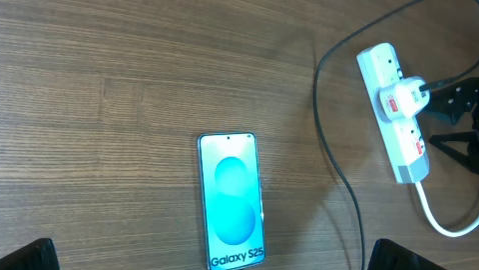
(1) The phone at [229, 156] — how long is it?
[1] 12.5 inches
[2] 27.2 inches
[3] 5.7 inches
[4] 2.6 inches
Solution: 3
